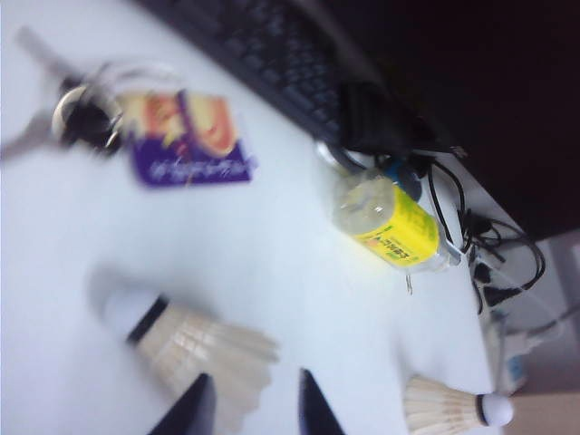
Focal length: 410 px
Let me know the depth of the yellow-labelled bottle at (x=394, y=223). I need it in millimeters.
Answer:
375 mm
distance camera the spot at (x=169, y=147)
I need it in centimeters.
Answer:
26 cm
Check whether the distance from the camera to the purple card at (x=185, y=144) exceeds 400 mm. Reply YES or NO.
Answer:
NO
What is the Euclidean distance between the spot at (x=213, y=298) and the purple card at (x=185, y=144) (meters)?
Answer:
0.10 m
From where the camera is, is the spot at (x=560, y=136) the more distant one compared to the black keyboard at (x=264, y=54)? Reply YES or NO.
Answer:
YES
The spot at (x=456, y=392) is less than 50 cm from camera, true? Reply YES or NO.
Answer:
YES
